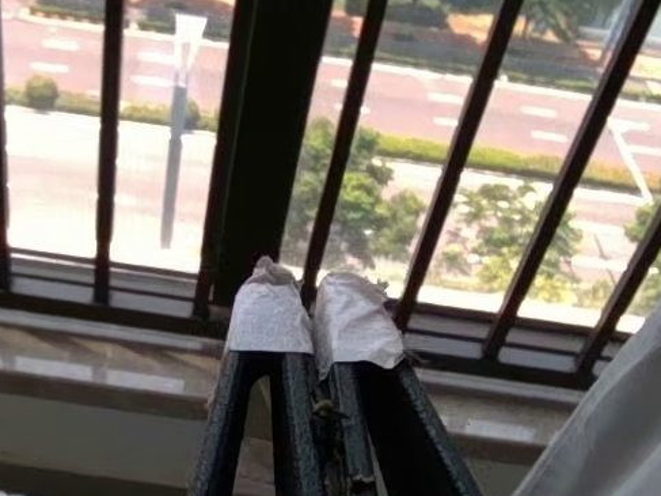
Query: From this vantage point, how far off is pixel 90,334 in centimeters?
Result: The camera is 115.5 centimeters from pixel 90,334.
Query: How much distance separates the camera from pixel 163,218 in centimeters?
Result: It's about 114.7 centimeters away.
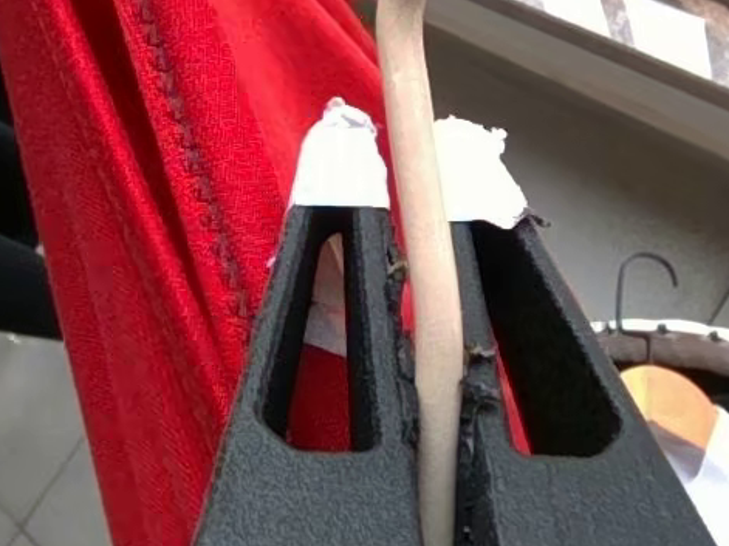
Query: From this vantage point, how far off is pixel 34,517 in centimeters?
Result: The camera is 141.5 centimeters from pixel 34,517.
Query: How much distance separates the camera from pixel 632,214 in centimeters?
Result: It's about 121.9 centimeters away.
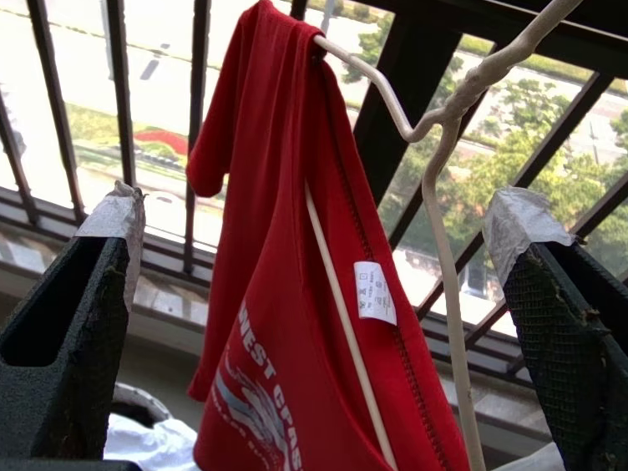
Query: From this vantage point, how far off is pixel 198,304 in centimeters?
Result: The camera is 127.3 centimeters from pixel 198,304.
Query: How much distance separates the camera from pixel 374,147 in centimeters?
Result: It's about 89.8 centimeters away.
